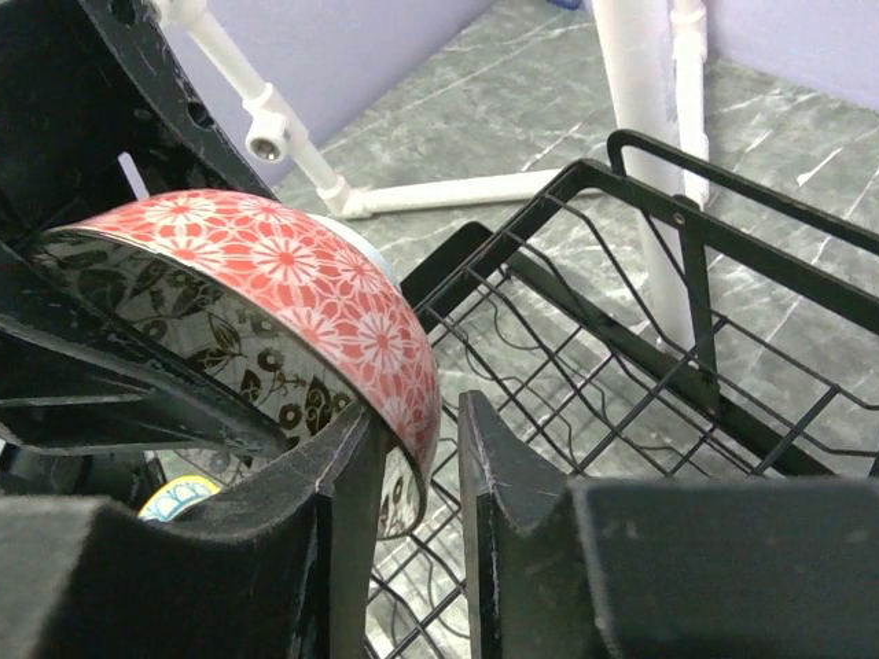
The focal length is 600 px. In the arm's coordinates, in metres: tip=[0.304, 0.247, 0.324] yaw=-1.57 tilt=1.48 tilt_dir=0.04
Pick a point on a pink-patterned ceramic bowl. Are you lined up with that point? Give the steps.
Pink-patterned ceramic bowl: at (214, 267)
Going straight down, the gripper lands at: (423, 401)
Error right in the picture ≈ -0.021 m
Error up in the picture ≈ 0.006 m
Picture right, in the arm's axes = (cos(yaw), sin(yaw)) = (cos(-1.57), sin(-1.57)) = (0.001, -1.000)
Picture up, in the arm's axes = (-sin(yaw), cos(yaw)) = (1.000, 0.001)
Move = error right * picture right + error up * picture up = -0.021 * (0.001, -1.000) + 0.006 * (1.000, 0.001) = (0.006, 0.021) m
Target = tip + move = (0.304, 0.247) + (0.006, 0.021) = (0.310, 0.268) m
Length of the move = sqrt(0.006^2 + 0.021^2) = 0.022 m
Lined up (within 0.02 m)? 0.022 >= 0.02, so no
